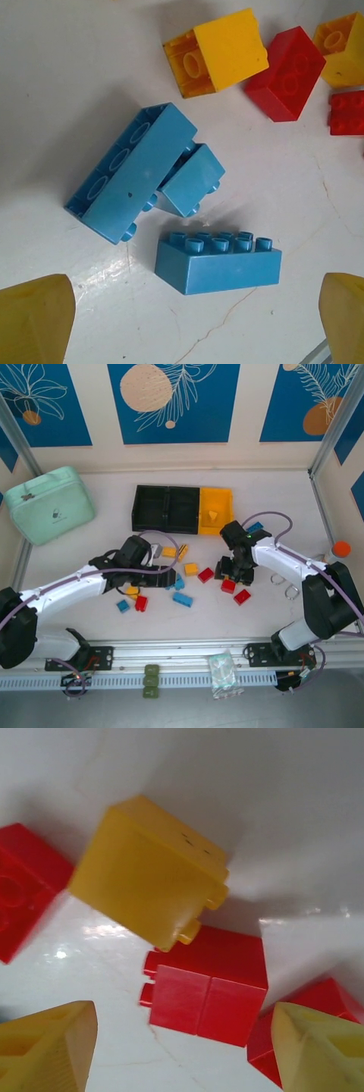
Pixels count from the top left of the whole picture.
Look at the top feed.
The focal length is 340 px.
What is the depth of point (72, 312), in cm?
9.5
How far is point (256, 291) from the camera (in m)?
0.226
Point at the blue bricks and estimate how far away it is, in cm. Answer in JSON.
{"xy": [218, 261], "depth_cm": 16.8}
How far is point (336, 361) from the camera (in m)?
0.086
